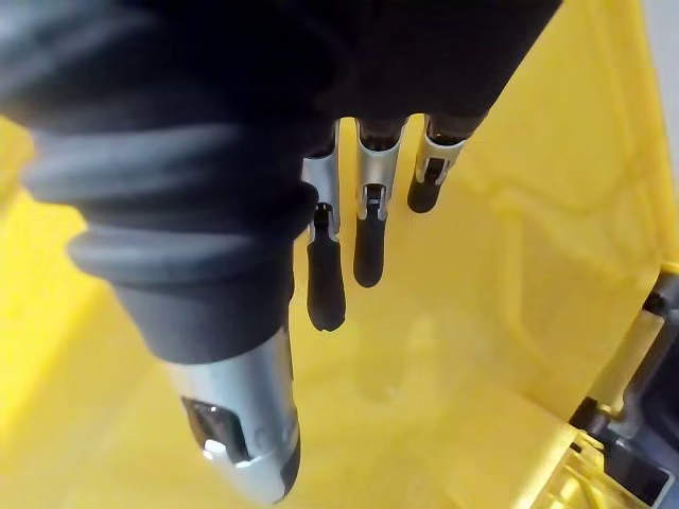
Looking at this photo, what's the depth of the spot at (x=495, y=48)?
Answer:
2.3in
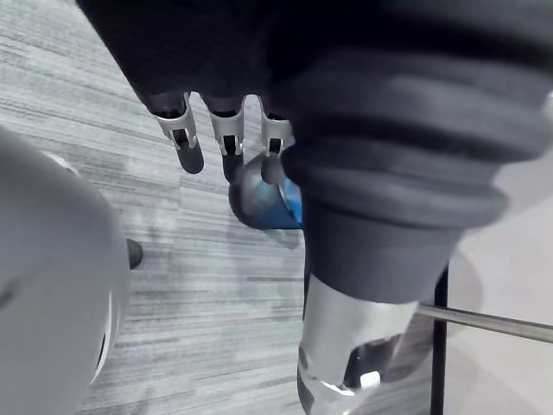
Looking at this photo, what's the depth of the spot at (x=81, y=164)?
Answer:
18.7in
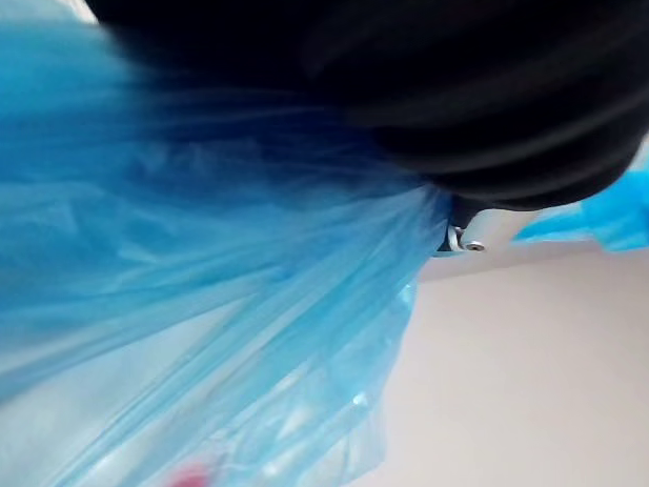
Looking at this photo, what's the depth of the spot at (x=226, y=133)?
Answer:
5.9in
